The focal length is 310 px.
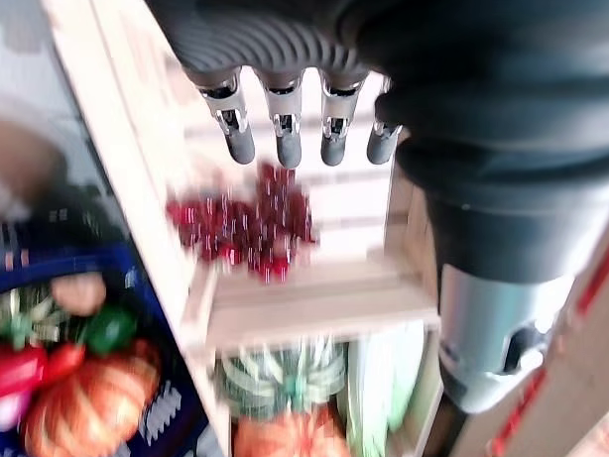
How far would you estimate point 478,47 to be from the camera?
0.048 metres

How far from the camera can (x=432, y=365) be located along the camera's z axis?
1.651 feet

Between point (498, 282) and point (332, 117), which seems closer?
point (498, 282)

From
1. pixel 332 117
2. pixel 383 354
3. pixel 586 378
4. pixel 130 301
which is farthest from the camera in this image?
pixel 130 301

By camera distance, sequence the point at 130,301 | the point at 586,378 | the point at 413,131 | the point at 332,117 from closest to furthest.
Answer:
the point at 413,131, the point at 332,117, the point at 586,378, the point at 130,301

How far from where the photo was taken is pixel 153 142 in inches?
12.63

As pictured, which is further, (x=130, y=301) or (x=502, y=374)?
(x=130, y=301)

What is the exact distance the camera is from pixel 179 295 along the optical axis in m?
0.362

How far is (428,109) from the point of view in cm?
5.8

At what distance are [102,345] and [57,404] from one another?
10.8 cm

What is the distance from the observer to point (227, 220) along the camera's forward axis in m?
0.405

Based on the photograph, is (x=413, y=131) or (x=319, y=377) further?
(x=319, y=377)

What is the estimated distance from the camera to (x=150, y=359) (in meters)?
0.589

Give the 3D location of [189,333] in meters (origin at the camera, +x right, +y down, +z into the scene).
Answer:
(-0.137, 0.126, 0.362)

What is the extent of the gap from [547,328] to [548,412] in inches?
17.87

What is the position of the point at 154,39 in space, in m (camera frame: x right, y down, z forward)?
(-0.152, -0.190, 0.330)

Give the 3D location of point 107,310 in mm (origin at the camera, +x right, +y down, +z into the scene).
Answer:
(-359, 151, 561)

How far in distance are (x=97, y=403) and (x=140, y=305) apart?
0.171 metres

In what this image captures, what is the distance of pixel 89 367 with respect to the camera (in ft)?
1.756

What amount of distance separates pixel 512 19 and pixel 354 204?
0.425m

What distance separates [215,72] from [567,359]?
1.502ft

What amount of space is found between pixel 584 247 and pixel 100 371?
2.219 ft

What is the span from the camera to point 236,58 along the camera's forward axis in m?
0.089
